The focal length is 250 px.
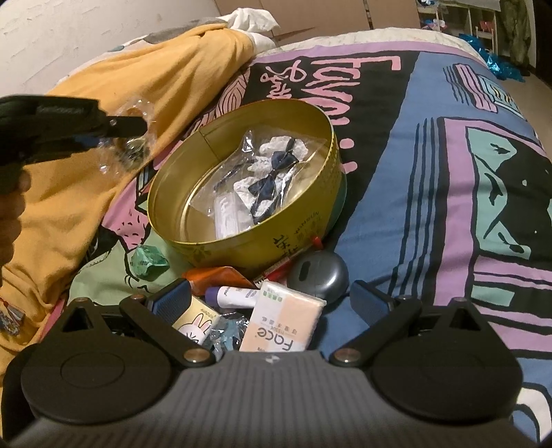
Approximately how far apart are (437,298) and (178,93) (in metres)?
0.647

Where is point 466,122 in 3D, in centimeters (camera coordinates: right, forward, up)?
(30.0, 29.2, 14.9)

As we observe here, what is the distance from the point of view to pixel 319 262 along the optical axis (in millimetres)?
245

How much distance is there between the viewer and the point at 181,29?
721mm

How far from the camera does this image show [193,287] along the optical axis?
27.8cm

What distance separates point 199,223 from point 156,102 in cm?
34.9

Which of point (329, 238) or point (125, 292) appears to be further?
point (125, 292)

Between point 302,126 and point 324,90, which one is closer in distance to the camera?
point 302,126

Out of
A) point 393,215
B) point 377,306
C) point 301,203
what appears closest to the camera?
point 377,306

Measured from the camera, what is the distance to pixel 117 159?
0.595ft

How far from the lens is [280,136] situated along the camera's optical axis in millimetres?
387

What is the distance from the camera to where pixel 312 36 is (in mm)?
1778

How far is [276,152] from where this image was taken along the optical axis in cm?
37.6

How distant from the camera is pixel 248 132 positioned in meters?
0.428

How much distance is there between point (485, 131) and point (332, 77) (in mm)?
377

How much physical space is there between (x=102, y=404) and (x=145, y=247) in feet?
1.209

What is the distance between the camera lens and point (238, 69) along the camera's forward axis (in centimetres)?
79.4

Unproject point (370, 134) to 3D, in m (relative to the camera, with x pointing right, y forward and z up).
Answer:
(0.151, 0.362, 0.130)

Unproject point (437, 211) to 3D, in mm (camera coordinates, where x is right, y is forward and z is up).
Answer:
(181, 242, 8)

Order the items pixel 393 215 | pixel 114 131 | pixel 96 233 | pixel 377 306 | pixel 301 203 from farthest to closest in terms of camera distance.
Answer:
1. pixel 96 233
2. pixel 393 215
3. pixel 301 203
4. pixel 114 131
5. pixel 377 306

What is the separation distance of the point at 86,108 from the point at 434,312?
8.75 inches

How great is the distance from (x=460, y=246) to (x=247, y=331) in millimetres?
218

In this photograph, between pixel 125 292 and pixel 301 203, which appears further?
pixel 125 292
